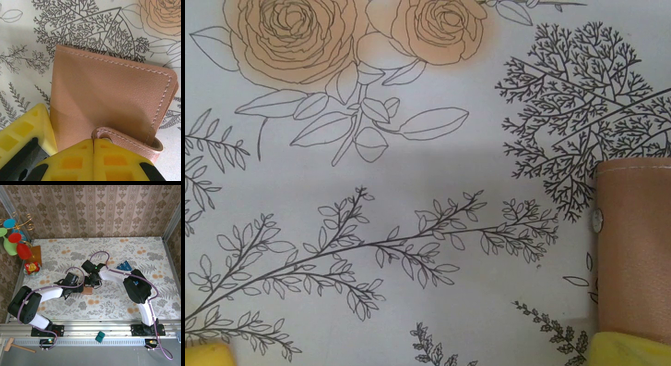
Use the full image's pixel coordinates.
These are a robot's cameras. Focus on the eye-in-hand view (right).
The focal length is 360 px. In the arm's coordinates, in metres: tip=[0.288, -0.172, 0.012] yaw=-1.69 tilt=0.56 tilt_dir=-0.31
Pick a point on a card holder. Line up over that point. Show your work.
Card holder: at (648, 250)
Spot straight below the gripper: (407, 351)
Offset right in the image ≈ 0.061 m
Offset up in the image ≈ 0.026 m
Image right, in the arm's axes = (cos(yaw), sin(yaw)) = (cos(-1.69), sin(-1.69)) = (-0.119, -0.993)
Image up, in the arm's axes = (-sin(yaw), cos(yaw)) = (0.993, -0.119)
Move = offset right × image right + offset up × image up = 0.061 × (-0.119, -0.993) + 0.026 × (0.993, -0.119) = (0.019, -0.064) m
Target = tip + move = (0.288, -0.172) + (0.019, -0.064) = (0.307, -0.236) m
Length of the move = √(0.019² + (-0.064)²) = 0.067 m
Lined up already (within 0.02 m)? 0.067 ≥ 0.02, so no
